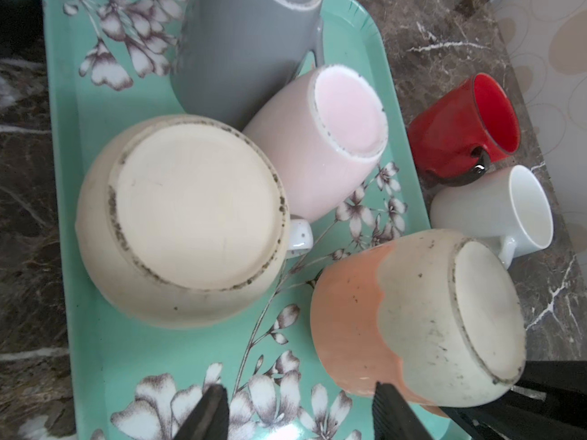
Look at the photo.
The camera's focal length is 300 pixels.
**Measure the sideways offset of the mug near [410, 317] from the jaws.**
It's 0.053 meters right.

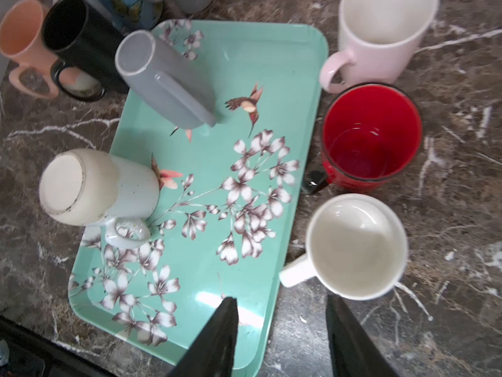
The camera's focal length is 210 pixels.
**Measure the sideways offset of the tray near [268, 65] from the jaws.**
It's 0.022 meters left.

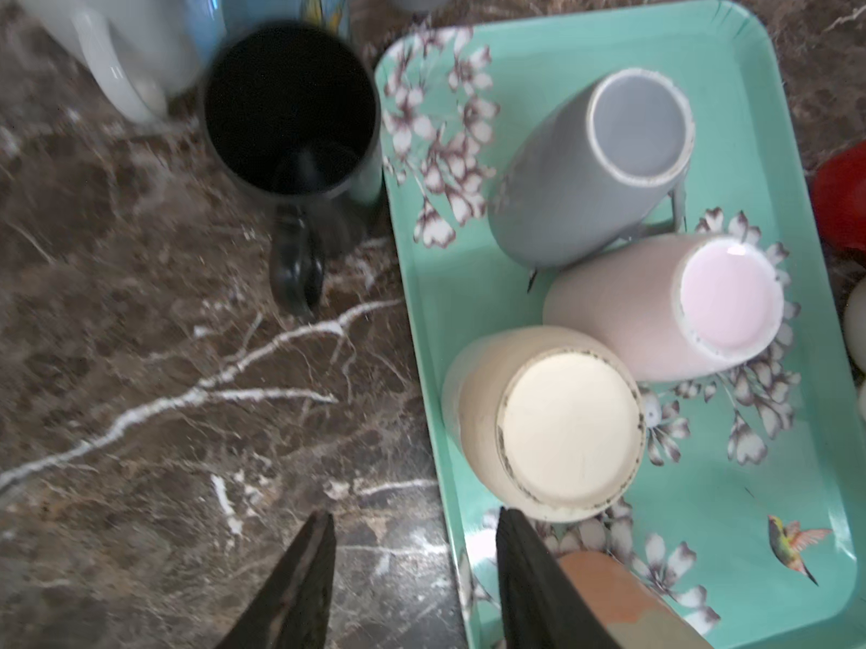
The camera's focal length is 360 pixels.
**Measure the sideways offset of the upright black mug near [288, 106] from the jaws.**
It's 0.075 meters left.

